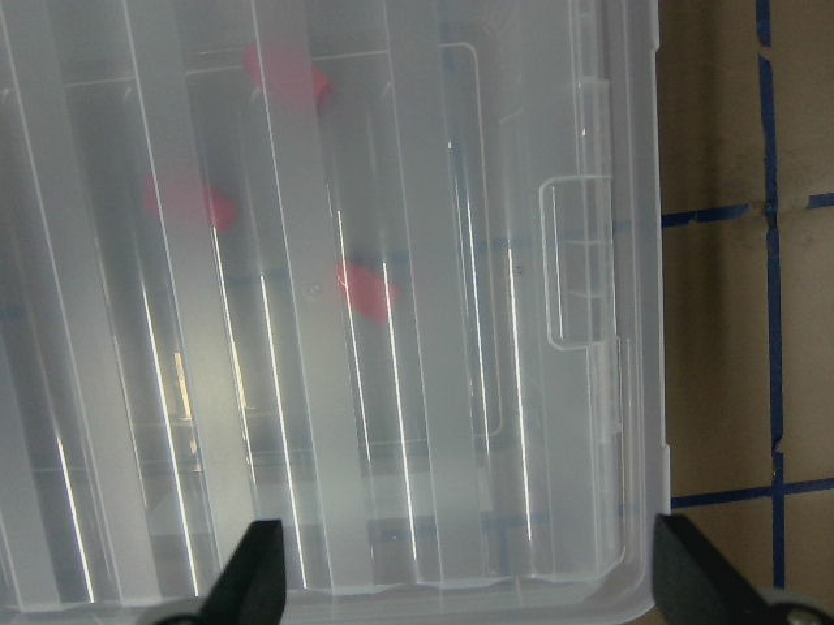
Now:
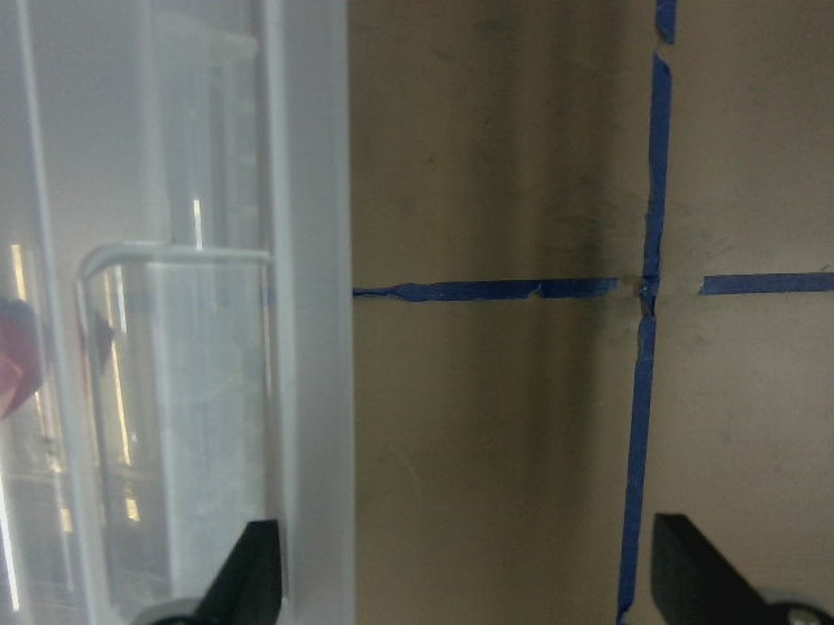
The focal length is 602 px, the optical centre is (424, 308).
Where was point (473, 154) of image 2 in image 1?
hidden
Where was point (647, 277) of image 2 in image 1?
[769, 201]
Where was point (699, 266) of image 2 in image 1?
[804, 189]
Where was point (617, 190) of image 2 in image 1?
[743, 145]
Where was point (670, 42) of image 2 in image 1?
[768, 45]
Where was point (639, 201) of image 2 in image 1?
[758, 150]
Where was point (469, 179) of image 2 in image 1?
hidden
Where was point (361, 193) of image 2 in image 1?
hidden
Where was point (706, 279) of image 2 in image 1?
[811, 197]
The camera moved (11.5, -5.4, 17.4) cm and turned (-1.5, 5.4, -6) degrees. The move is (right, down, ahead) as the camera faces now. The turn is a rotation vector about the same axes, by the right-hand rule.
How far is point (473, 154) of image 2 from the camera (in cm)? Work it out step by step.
Match in image 1: hidden, so can't triangulate
Depth ≈ 29.7 cm
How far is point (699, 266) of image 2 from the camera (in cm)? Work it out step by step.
Match in image 1: (804, 189)
Lens distortion: small
Without the rotation = (804, 189) rotated by (1.5, -5.4, 6) degrees = (741, 215)
Shift in y = 215 - 266 = -51 px
Pixels from centre = 215 - 308 = -93 px
Depth = (focal length * move down - pixels from centre * move ahead) / shift = (602 * (-5.4) - (-93) * 17.4) / (-51) = (-3250.8 - (-1618.2)) / (-51) = -1632.6 / (-51) = 32.0 cm
